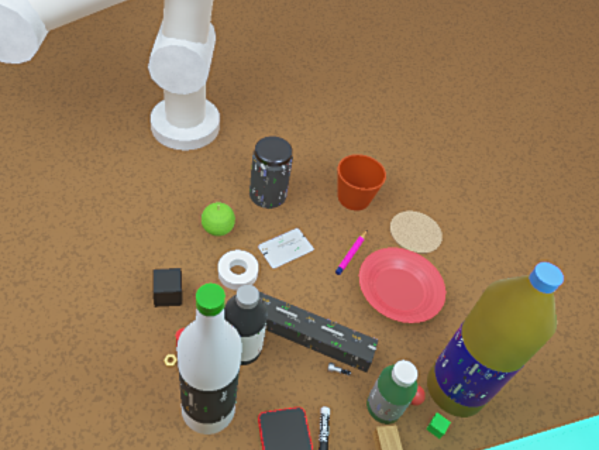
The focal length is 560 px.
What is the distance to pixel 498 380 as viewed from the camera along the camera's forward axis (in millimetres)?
755

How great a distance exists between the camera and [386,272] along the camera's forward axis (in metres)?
0.99

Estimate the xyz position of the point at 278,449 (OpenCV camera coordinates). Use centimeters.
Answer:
(-3.0, 30.2, 78.5)

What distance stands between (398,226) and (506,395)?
0.33 metres

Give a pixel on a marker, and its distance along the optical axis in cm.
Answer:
(323, 439), 79.7 cm

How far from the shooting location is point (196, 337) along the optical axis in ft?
2.05

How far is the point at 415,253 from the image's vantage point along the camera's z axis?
39.62 inches

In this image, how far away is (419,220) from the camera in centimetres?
107.8

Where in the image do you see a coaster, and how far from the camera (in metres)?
(416,232), 1.060 metres

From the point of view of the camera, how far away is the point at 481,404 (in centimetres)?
82.2

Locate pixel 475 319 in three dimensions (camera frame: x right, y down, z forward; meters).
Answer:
(0.217, 0.115, 0.721)

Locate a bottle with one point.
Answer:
(247, 320)

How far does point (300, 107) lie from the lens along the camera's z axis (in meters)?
1.25

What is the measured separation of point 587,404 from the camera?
89.8 cm

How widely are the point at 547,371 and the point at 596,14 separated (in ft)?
4.08
